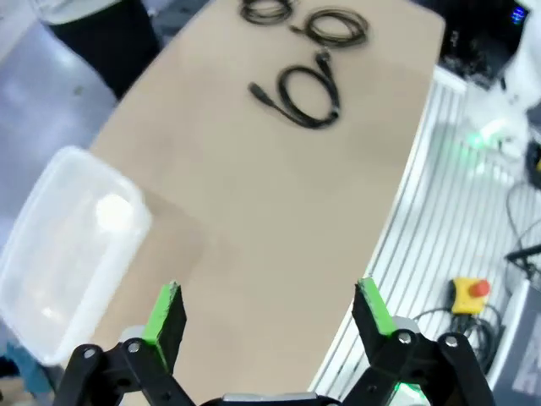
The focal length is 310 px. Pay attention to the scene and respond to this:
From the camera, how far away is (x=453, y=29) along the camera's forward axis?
1.358 meters

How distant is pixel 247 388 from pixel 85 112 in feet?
6.195

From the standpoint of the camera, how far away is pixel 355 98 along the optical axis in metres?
0.577

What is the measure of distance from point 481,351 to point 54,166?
98.0 centimetres

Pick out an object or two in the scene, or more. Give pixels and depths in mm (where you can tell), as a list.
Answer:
- coil [338,25]: 641 mm
- power cord [304,85]

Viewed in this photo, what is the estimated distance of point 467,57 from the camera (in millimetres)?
1559

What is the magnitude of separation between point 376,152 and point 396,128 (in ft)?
0.252

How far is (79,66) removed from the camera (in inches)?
69.43

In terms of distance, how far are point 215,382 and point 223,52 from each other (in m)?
0.663

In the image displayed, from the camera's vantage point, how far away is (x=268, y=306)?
477mm

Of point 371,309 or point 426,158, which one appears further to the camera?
point 426,158

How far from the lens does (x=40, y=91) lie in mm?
1736

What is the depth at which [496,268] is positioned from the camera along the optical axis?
0.613 metres

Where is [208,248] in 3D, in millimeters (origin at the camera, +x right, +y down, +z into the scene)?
(-103, 66, 504)

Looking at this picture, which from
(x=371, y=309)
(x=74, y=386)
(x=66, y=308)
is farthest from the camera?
(x=66, y=308)

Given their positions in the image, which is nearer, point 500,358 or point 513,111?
point 500,358

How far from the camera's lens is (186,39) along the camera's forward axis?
64.0cm

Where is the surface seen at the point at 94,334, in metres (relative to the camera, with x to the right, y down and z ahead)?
(-0.321, 0.230, 0.464)
